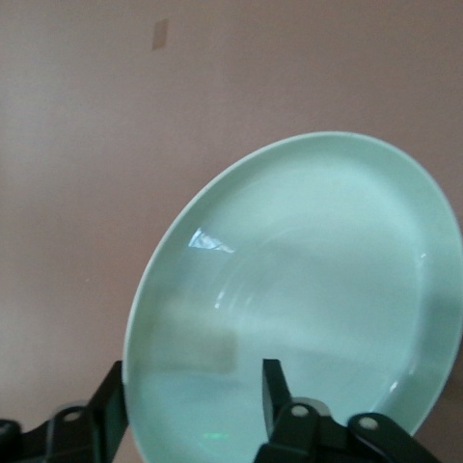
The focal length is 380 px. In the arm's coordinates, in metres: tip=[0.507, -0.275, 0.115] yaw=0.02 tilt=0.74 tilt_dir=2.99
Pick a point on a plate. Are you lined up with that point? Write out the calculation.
Plate: pixel (317, 259)
Spot straight below the gripper: (229, 365)
Error right in the image ~ 0.032 m
Error up in the image ~ 0.049 m
Image right, in the arm's axes = (cos(yaw), sin(yaw)) = (cos(0.02), sin(0.02)) = (1.000, 0.020)
Image up, in the arm's axes = (-sin(yaw), cos(yaw)) = (-0.020, 1.000)
Move = error right * image right + error up * image up = 0.032 * (1.000, 0.020) + 0.049 * (-0.020, 1.000) = (0.031, 0.050) m
Target = tip + move = (0.507, -0.275) + (0.031, 0.050) = (0.538, -0.225) m
Length of the move = sqrt(0.031**2 + 0.050**2) = 0.059 m
Lined up (within 0.02 m)? 0.059 >= 0.02, so no
